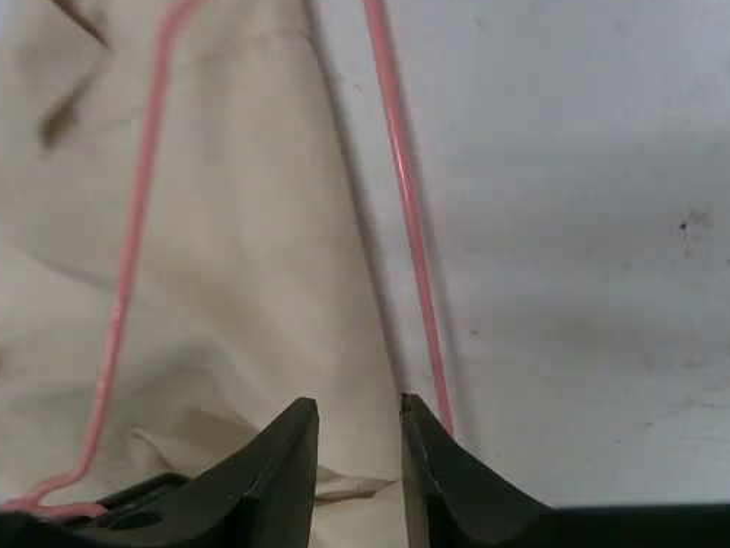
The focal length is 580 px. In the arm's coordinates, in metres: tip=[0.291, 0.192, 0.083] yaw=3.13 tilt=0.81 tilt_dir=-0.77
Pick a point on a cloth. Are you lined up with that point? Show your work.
Cloth: pixel (254, 315)
Going straight down, the gripper lands at: (468, 342)
Error right in the image ≈ -0.065 m
Error up in the image ≈ 0.006 m
Image right, in the arm's axes = (cos(yaw), sin(yaw)) = (cos(3.13), sin(3.13)) = (-1.000, 0.012)
Image up, in the arm's axes = (-sin(yaw), cos(yaw)) = (-0.012, -1.000)
Move = error right * image right + error up * image up = -0.065 * (-1.000, 0.012) + 0.006 * (-0.012, -1.000) = (0.065, -0.007) m
New position = tip + move = (0.291, 0.192) + (0.065, -0.007) = (0.356, 0.185) m
Length of the move = sqrt(0.065^2 + (-0.007)^2) = 0.065 m
Lined up (within 0.02 m)? 0.065 >= 0.02, so no
